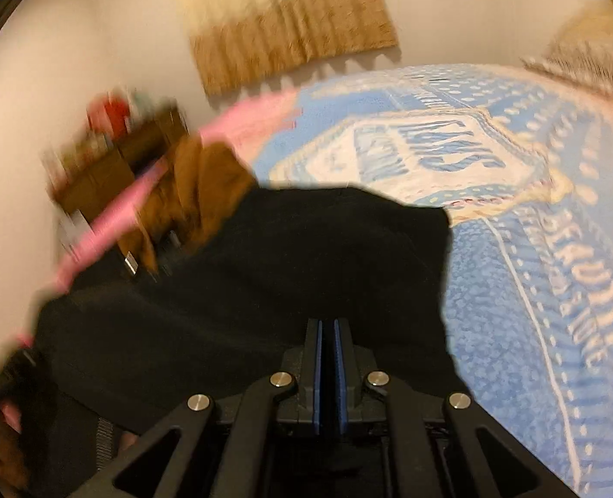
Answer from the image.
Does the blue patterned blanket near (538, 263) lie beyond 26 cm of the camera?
No
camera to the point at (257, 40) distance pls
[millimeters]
1486 mm
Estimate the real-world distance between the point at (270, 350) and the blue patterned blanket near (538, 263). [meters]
0.181 m
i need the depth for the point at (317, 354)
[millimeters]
92 mm
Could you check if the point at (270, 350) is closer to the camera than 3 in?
No
